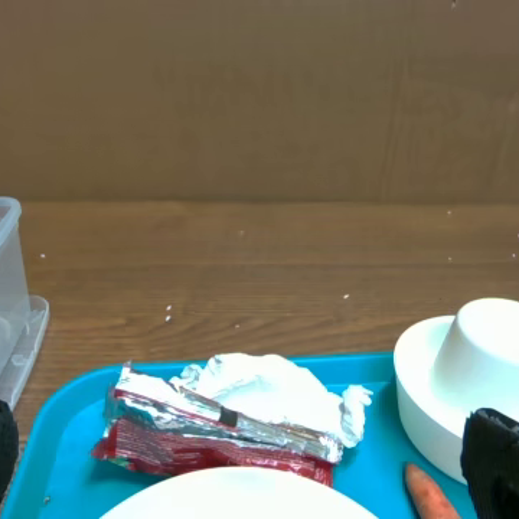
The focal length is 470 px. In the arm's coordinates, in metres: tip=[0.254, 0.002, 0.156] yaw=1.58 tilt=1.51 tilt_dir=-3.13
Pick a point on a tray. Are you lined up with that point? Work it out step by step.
Tray: at (65, 485)
Spot straight below the gripper: below the image
Gap right in the image: about -0.095 m
Gap up in the image: about 0.100 m
Image right, in the arm's axes = (cos(yaw), sin(yaw)) = (cos(1.58), sin(1.58)) = (-0.009, 1.000)
Image up, in the arm's axes = (-sin(yaw), cos(yaw)) = (-1.000, -0.009)
Move = gap right * image right + gap up * image up = -0.095 * (-0.009, 1.000) + 0.100 * (-1.000, -0.009) = (-0.099, -0.096) m
New position = tip + move = (0.254, 0.002) + (-0.099, -0.096) = (0.155, -0.094) m
Distance to move = sqrt((-0.099)^2 + (-0.096)^2) = 0.138 m
Lined up (within 0.02 m)? 0.138 >= 0.02, so no
